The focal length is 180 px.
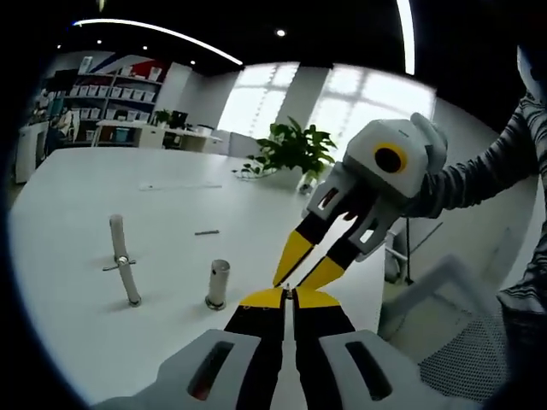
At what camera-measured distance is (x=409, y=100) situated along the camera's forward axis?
184.3 cm

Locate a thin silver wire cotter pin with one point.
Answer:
[291, 291]

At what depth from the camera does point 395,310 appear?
26.0cm

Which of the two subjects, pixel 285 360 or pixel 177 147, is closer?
pixel 285 360

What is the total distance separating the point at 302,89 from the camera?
263.9 cm

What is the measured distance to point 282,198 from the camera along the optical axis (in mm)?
724

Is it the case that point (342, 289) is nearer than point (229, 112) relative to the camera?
Yes

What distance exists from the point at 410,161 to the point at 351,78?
10.436 ft

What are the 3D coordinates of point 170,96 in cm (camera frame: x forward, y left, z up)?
(353.9, 319.1, 314.6)

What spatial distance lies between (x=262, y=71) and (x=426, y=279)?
4.480 metres

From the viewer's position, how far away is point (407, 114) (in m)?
1.907

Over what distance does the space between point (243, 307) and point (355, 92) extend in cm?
310.3

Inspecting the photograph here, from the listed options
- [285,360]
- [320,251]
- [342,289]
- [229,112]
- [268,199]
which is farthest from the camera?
[229,112]

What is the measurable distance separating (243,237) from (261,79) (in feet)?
13.547

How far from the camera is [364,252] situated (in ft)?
0.450

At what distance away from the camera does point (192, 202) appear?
0.411 metres

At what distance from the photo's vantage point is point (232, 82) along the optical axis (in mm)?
3687

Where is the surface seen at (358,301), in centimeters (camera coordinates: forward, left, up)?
(27.5, -13.1, -16.6)
